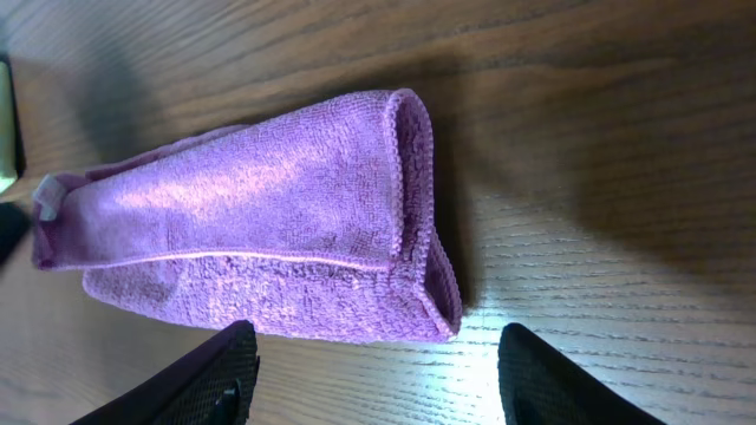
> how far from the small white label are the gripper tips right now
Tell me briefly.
28.1 centimetres in a straight line.
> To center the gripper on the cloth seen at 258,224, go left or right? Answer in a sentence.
For the cloth seen at 258,224, it's left.
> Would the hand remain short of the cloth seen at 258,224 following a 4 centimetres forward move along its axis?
Yes
